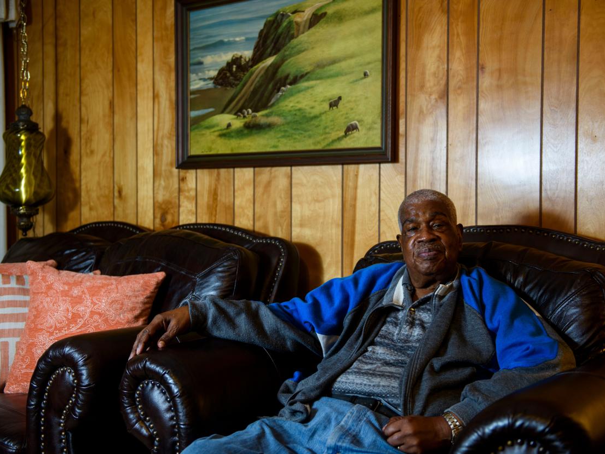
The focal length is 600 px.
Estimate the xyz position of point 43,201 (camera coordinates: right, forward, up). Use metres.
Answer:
(-1.28, 2.96, 0.12)

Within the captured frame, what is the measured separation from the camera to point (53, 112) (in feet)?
10.5

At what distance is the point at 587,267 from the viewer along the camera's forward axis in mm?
1602

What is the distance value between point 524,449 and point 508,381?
331 millimetres

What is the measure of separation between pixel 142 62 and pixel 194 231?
97 cm

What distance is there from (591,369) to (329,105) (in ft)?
4.87

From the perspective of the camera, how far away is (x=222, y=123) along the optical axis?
8.79ft

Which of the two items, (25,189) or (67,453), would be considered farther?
(25,189)

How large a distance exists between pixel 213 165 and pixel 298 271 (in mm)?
688

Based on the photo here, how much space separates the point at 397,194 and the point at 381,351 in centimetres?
82

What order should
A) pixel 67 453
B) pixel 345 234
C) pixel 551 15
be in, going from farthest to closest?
pixel 345 234 → pixel 551 15 → pixel 67 453

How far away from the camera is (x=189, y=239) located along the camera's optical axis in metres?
2.35

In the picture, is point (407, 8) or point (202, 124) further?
point (202, 124)

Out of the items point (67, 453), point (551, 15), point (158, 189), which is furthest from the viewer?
point (158, 189)

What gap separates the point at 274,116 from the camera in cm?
254

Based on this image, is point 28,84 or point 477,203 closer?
point 477,203

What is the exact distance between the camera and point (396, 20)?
7.49 feet

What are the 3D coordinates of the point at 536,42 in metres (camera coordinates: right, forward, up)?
(0.80, 2.05, 0.63)

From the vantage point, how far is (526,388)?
1.14 metres

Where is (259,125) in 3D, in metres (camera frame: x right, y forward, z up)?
(-0.18, 2.58, 0.44)

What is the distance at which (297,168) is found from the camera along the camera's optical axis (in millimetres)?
2512

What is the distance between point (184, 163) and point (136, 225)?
0.38 metres

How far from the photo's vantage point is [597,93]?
77.5 inches
